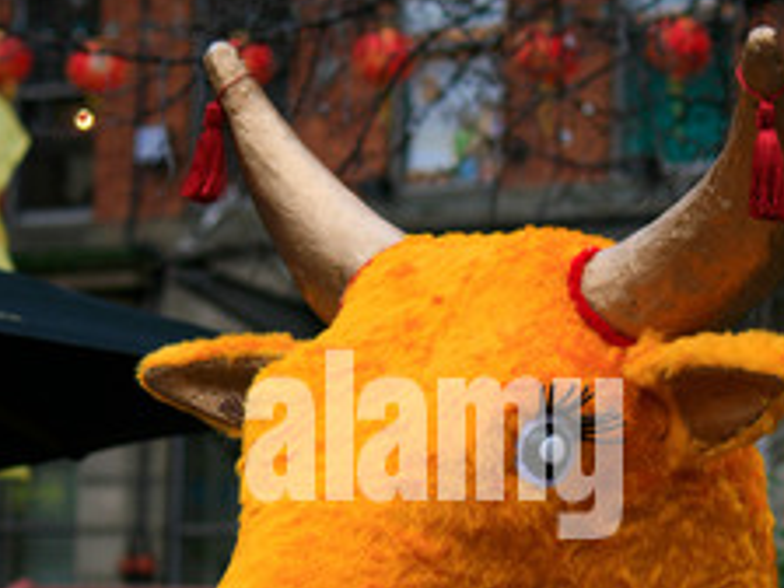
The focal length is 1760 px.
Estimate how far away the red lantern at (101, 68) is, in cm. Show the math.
Endpoints: (65, 68), (129, 68)
Real size ≈ 24.8 cm
Apparent size = 129 − 65 = 64 px
Depth = focal length × real size / apparent size = 1760 × 24.8 / 64 = 682.0 cm
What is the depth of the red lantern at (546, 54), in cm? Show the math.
Endpoints: (512, 58), (579, 58)
Real size ≈ 22.5 cm
Apparent size = 579 − 512 = 67 px
Depth = focal length × real size / apparent size = 1760 × 22.5 / 67 = 591.0 cm
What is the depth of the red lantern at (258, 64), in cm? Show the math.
Endpoints: (242, 40), (264, 87)
Real size ≈ 15.6 cm
Apparent size = √((264 − 242)² + (87 − 40)²) = 52 px
Depth = focal length × real size / apparent size = 1760 × 15.6 / 52 = 528.0 cm
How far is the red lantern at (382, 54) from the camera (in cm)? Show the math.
Endpoints: (351, 52), (413, 52)
Real size ≈ 21.8 cm
Apparent size = 413 − 351 = 62 px
Depth = focal length × real size / apparent size = 1760 × 21.8 / 62 = 618.8 cm
